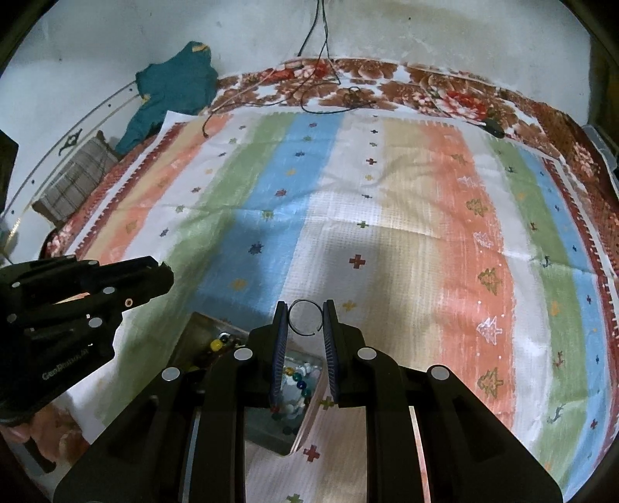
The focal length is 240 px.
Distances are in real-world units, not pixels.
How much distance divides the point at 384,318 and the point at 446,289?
8.7 cm

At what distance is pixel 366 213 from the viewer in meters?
0.32

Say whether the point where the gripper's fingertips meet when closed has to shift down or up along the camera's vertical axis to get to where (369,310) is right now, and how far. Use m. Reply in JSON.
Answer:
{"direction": "down", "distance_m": 0.027}

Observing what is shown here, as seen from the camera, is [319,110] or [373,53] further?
[373,53]

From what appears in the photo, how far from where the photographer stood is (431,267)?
268mm

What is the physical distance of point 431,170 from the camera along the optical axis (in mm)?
368

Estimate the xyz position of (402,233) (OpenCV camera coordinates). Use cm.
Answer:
(12.4, -2.6, 30.0)

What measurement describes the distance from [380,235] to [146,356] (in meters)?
0.35

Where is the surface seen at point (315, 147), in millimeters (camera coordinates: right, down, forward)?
(13, -209, 442)

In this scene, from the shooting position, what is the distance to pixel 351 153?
1.378 feet

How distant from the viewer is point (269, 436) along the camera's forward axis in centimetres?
18.3

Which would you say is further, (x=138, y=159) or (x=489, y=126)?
(x=138, y=159)

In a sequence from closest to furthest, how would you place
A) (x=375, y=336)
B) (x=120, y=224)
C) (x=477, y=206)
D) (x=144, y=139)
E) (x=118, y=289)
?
1. (x=118, y=289)
2. (x=375, y=336)
3. (x=477, y=206)
4. (x=120, y=224)
5. (x=144, y=139)

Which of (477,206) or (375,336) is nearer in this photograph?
(375,336)

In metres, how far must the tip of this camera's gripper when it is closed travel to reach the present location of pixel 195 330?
0.15

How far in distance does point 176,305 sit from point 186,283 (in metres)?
0.04

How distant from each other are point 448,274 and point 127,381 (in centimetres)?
44.8

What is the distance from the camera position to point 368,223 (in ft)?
1.03

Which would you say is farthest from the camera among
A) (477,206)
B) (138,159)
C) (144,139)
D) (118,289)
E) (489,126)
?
(144,139)

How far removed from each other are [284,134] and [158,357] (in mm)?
494

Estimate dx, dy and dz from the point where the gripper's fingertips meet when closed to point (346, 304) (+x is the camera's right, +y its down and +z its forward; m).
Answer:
(0.040, 0.021, 0.131)

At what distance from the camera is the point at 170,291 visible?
0.29m

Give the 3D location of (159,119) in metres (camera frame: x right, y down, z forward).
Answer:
(-0.535, -0.476, 0.628)

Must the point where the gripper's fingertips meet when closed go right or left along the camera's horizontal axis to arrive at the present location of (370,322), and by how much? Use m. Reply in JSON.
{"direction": "right", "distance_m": 0.065}

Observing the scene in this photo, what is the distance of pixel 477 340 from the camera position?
210 millimetres

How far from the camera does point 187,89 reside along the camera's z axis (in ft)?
2.15

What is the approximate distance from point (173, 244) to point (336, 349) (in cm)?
35.0
